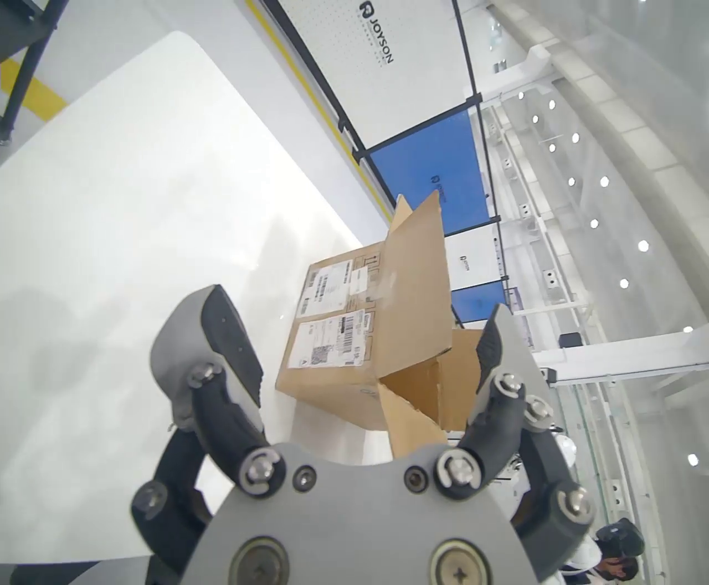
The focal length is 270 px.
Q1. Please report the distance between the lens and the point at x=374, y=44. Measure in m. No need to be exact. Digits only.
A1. 1.80

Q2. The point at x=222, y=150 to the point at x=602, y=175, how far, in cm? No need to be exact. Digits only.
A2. 703

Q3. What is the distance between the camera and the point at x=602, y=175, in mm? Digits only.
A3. 4883

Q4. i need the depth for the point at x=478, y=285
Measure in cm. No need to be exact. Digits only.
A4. 423

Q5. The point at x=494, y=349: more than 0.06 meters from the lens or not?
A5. Yes.

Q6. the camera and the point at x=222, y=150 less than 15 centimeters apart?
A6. No.

